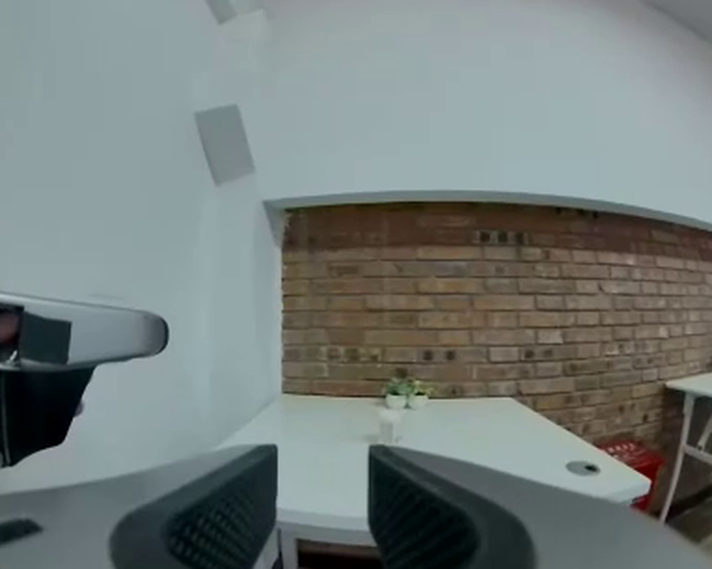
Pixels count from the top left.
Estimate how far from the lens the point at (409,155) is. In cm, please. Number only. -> 88.7
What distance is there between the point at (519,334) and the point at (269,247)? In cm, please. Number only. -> 92.2
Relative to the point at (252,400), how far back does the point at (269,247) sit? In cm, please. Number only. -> 18.8
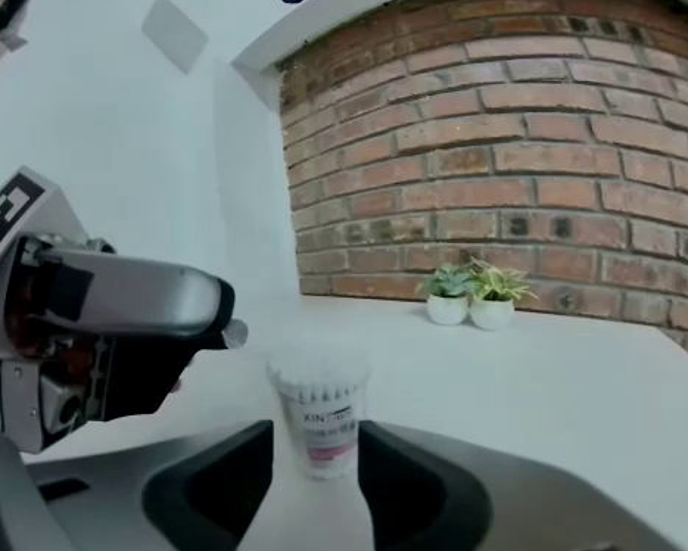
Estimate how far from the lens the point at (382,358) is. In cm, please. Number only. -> 24.6
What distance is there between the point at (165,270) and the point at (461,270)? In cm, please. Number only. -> 34.1
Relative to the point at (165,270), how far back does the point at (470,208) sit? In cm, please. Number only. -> 32.2
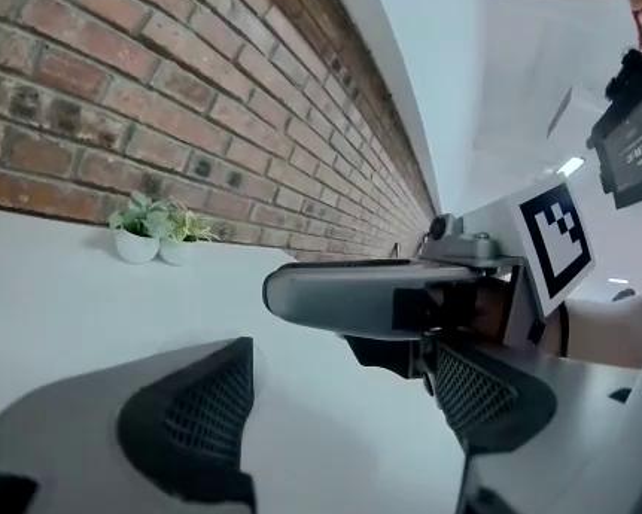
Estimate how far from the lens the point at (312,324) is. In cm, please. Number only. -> 12.2
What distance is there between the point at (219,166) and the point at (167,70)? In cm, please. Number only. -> 20.4
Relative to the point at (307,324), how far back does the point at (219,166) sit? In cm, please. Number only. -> 30.2
